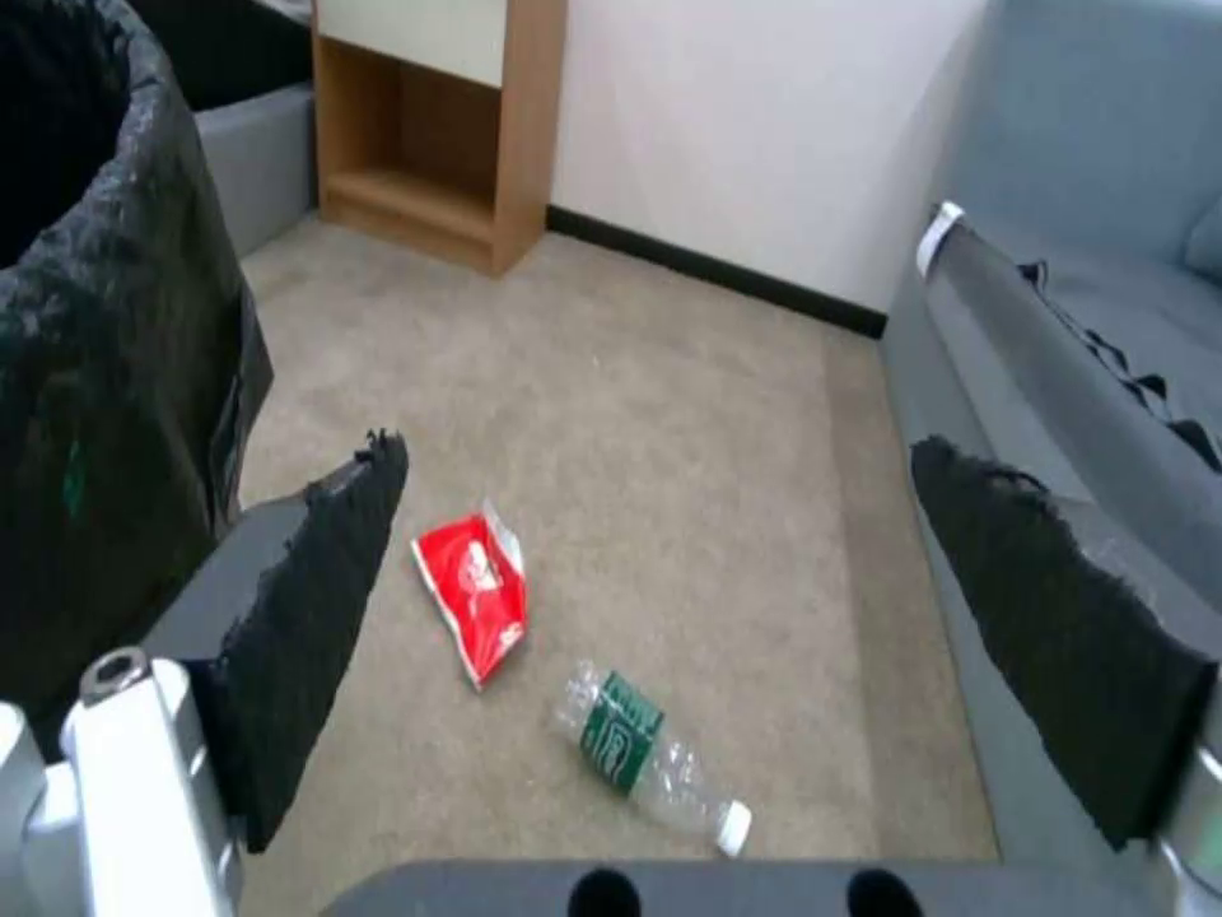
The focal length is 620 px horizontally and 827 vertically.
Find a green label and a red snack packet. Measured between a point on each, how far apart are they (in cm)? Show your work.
Green label: pixel (644, 755), depth: about 52.2 cm
Red snack packet: pixel (474, 591), depth: about 61.9 cm
Offset across the image: about 18.7 cm
Depth offset = 61.9 - 52.2 = 9.7 cm
Distance = sqrt(offset across the image^2 + depth offset^2) = sqrt(18.7^2 + 9.7^2) = 21.1 cm
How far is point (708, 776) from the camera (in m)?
0.567
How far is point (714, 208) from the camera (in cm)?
141.7
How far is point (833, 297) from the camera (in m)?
1.431
